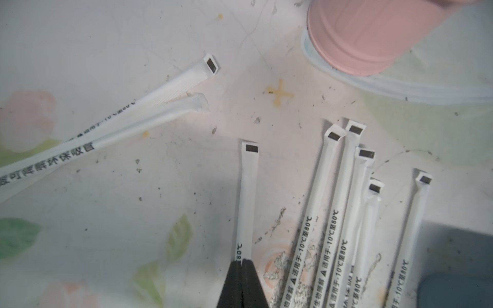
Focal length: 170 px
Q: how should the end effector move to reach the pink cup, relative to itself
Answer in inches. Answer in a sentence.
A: Travel 3.3 inches to the right, 4.3 inches up and 3.2 inches forward.
